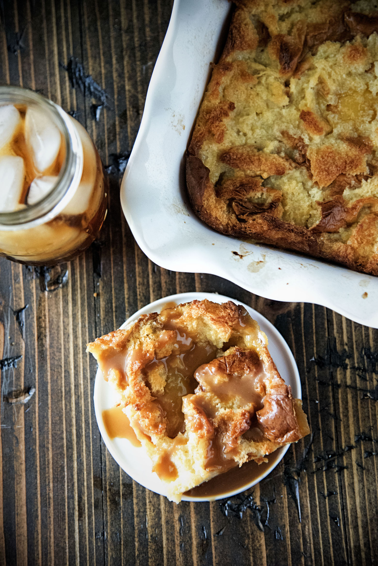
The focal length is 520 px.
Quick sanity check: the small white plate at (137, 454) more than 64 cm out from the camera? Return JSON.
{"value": false}
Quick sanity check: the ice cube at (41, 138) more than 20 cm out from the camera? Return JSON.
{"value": true}
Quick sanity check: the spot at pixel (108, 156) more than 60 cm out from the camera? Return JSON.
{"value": false}
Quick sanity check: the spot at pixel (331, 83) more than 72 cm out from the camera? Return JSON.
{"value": false}
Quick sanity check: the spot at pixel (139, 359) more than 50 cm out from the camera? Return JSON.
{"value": false}
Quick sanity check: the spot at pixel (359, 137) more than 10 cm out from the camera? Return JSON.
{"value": true}
